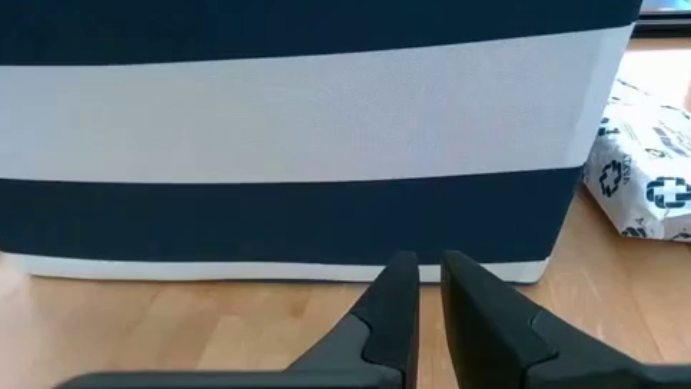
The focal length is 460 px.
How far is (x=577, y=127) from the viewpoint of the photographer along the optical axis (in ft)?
0.626

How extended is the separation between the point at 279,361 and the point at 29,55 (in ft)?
0.582

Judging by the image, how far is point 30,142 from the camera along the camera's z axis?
0.233 metres

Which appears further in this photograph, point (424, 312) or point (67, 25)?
point (424, 312)

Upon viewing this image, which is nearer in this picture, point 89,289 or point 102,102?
point 102,102

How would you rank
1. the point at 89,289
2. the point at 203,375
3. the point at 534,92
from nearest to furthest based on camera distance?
1. the point at 203,375
2. the point at 534,92
3. the point at 89,289

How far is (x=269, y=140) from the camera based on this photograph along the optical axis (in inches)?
8.40

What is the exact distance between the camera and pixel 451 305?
9.1 centimetres

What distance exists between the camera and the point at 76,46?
192 mm

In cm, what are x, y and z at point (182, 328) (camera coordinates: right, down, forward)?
(-9.0, 7.4, 26.6)

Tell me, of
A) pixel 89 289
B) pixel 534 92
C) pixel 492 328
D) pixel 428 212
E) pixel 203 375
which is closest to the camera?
pixel 203 375

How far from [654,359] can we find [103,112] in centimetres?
28.5

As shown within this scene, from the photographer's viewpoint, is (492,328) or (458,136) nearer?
(492,328)

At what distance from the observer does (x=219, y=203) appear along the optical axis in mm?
244

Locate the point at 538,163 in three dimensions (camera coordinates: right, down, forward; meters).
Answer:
(0.088, -0.014, 0.204)

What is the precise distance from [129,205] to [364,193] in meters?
0.125

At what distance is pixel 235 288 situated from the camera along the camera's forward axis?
28.7cm

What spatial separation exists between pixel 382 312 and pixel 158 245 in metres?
0.227

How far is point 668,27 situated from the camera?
0.597 m

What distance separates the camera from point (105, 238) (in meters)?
0.273

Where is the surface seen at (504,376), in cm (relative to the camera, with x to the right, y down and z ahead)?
(2.3, 2.6, 6.4)

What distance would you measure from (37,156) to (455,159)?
20.3 centimetres

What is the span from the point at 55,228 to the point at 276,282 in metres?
0.127
